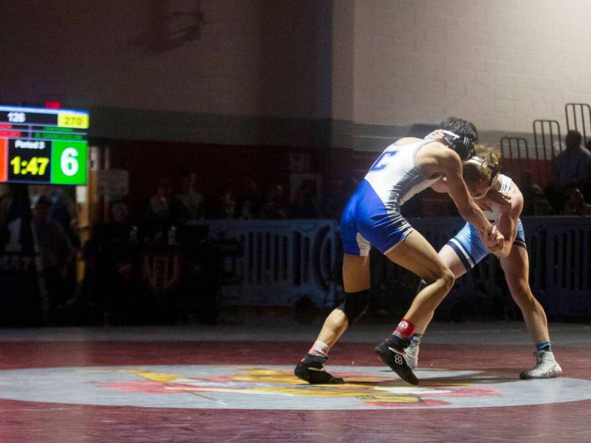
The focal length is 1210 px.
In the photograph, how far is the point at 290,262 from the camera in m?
16.2

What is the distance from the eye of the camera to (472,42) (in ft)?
77.8

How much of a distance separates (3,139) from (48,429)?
379 inches

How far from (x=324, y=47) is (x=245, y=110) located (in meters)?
1.85

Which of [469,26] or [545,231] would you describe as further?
[469,26]

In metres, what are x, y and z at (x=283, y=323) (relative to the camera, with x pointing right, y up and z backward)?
(-0.15, -1.30, -15.39)

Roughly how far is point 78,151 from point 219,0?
7745 millimetres

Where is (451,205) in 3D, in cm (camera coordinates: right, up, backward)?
(263, 26, -2041)

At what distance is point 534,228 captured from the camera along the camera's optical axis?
1623 centimetres

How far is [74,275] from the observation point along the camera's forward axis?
16399mm

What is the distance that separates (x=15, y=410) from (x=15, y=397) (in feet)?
1.97

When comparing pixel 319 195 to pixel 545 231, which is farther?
pixel 319 195

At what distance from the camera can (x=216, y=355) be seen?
32.5 ft

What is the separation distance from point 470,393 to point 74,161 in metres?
9.09

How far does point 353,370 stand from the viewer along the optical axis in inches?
339

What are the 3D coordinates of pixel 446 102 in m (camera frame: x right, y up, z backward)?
(2.91, 2.30, -23.34)

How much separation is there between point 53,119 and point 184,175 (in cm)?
491

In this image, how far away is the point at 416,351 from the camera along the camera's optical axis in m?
8.21

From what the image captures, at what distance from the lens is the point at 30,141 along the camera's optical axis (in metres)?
14.6

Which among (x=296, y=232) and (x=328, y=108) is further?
(x=328, y=108)

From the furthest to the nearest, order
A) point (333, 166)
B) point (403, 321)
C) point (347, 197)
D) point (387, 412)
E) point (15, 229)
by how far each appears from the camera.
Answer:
point (333, 166), point (347, 197), point (15, 229), point (403, 321), point (387, 412)

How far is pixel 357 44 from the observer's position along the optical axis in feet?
73.0

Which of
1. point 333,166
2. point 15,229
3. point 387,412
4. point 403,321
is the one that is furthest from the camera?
point 333,166
